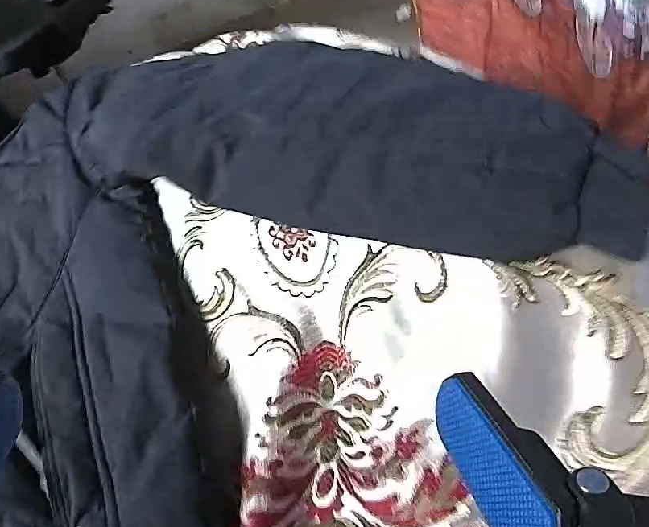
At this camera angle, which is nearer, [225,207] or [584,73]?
[225,207]

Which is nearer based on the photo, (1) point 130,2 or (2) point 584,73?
(2) point 584,73

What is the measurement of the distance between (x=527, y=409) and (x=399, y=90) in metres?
0.171

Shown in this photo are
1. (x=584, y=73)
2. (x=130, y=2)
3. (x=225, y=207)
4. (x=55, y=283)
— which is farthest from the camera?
(x=130, y=2)

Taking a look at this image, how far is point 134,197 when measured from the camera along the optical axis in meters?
0.360

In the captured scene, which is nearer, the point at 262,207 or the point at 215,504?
the point at 215,504

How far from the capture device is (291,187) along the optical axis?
25.5cm

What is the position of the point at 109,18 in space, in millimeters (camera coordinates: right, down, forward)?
(-838, -995, 1679)

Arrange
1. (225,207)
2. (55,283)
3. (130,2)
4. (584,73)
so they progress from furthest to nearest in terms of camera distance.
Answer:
(130,2), (584,73), (55,283), (225,207)

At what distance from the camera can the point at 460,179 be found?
224mm

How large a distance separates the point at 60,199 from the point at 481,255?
335 mm

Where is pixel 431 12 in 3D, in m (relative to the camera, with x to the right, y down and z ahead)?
(0.256, -0.536, 0.964)

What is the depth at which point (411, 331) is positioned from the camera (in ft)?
0.772

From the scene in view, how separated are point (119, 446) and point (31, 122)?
404 mm

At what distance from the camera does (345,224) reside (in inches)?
9.71

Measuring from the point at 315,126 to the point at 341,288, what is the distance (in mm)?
87

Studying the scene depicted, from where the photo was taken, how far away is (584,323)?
19.6cm

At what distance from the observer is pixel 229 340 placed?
0.281 metres

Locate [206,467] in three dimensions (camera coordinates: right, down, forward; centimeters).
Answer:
(-5.5, 10.2, 22.5)

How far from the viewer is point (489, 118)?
0.762ft

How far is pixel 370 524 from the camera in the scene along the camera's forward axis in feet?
0.648

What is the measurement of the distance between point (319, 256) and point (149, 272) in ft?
0.379

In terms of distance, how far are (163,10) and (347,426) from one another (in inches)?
78.65
